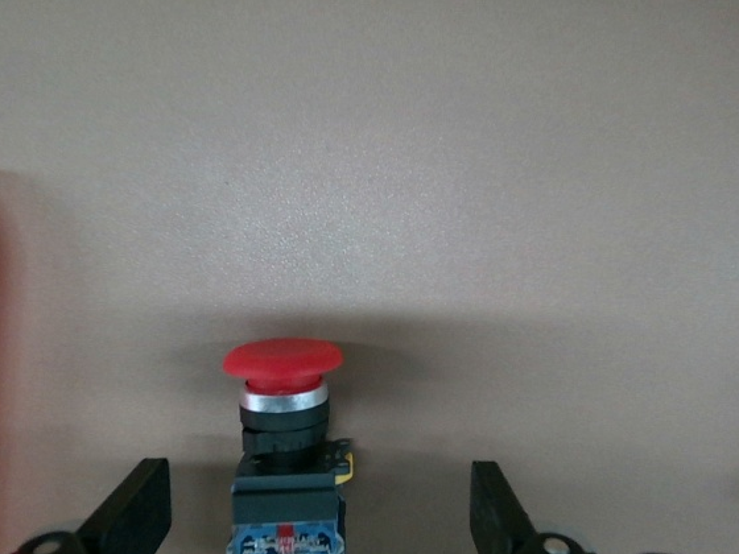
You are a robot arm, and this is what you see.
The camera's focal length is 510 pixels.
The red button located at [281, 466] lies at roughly 16.4cm from the camera.
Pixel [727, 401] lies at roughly 19.2cm from the camera.
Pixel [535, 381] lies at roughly 18.8cm from the camera.
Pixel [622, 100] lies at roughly 19.0cm from the camera.
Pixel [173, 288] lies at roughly 18.2cm from the camera.
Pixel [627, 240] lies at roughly 19.0cm from the camera.
